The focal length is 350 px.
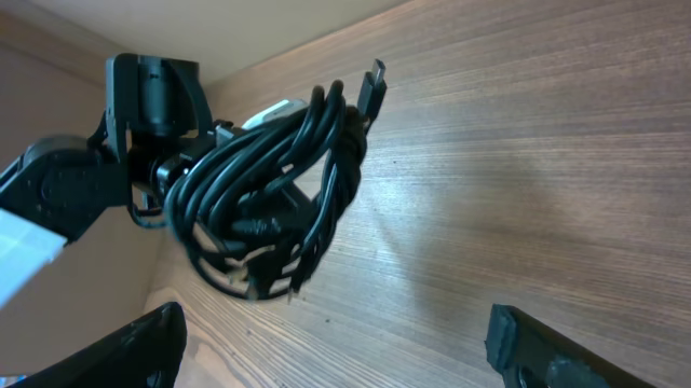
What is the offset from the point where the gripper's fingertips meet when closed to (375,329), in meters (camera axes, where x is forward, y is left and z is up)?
(0.327, -0.040, -0.130)

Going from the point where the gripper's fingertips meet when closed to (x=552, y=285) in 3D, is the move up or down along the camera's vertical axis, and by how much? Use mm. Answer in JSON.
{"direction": "down", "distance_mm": 47}

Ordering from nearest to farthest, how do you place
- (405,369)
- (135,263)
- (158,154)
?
1. (158,154)
2. (405,369)
3. (135,263)

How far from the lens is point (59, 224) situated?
25.8 centimetres

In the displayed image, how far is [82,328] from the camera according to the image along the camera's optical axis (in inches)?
32.35

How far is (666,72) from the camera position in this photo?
0.954ft

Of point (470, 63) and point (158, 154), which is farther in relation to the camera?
point (470, 63)

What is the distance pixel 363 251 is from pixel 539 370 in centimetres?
39.1

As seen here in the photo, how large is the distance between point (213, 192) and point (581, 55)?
0.37 meters

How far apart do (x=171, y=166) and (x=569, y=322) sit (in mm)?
339

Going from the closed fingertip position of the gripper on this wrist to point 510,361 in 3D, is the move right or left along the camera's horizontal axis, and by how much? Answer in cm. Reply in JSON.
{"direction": "right", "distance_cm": 4.2}

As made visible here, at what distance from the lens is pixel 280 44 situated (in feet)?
2.35

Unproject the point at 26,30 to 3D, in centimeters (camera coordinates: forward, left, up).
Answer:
(74.1, 67.2, 34.7)

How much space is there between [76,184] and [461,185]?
35.7cm

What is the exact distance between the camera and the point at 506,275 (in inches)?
13.26

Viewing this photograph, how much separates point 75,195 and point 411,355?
0.35m

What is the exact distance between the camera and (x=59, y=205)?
254 millimetres

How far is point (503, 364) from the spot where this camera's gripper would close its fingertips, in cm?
4.3

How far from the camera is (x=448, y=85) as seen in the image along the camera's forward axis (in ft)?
1.43

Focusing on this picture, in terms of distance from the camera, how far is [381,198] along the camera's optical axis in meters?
0.47

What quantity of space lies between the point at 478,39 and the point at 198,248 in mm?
399

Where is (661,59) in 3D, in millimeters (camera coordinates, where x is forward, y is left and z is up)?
(295, -272, 114)

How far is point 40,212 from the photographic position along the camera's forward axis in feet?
0.82

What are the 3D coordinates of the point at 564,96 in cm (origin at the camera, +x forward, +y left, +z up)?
(34.1, -21.8, 9.5)

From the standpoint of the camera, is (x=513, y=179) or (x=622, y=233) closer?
(x=622, y=233)

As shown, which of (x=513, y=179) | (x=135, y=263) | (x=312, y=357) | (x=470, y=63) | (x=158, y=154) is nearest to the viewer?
(x=158, y=154)

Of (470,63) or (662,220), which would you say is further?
(470,63)
